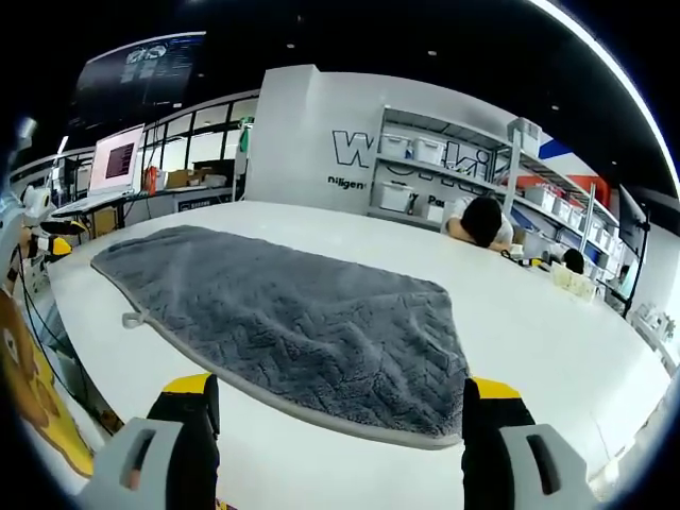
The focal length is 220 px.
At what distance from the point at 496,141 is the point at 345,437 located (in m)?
3.022

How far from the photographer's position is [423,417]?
0.475ft

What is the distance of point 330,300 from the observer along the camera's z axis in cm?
28.7

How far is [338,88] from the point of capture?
2.133m

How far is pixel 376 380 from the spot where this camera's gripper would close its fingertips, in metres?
0.061

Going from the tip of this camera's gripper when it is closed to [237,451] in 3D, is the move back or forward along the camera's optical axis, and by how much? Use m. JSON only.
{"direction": "back", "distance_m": 0.025}

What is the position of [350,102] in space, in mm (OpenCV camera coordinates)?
(104, -2126, 2200)

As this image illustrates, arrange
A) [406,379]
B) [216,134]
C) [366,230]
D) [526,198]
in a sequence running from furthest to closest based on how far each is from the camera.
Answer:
[216,134]
[526,198]
[366,230]
[406,379]

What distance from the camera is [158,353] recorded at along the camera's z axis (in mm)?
157

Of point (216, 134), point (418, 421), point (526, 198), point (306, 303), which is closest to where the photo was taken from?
point (418, 421)

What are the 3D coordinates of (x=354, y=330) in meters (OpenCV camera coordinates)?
(0.014, 0.062, 0.236)

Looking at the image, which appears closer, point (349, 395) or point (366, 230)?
point (349, 395)

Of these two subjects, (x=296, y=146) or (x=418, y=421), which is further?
(x=296, y=146)

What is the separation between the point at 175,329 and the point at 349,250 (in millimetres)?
415

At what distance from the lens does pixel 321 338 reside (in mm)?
216

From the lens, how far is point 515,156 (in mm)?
1772

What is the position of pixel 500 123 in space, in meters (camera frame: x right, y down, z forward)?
(2.257, -2.120, 2.032)

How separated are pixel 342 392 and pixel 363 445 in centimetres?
4.9

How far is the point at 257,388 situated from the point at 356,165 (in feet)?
8.809

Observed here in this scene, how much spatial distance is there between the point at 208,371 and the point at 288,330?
0.091 meters

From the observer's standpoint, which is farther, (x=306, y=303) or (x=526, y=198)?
(x=526, y=198)

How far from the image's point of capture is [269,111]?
2247mm

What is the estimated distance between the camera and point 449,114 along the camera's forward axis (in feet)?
7.054

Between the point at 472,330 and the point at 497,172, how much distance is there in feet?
9.560

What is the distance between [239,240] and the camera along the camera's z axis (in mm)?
456

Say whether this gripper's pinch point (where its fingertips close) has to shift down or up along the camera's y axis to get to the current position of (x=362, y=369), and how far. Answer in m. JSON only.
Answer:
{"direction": "down", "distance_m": 0.028}

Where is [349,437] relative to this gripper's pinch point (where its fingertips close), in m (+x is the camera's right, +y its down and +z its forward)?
(-0.006, 0.063, 0.003)
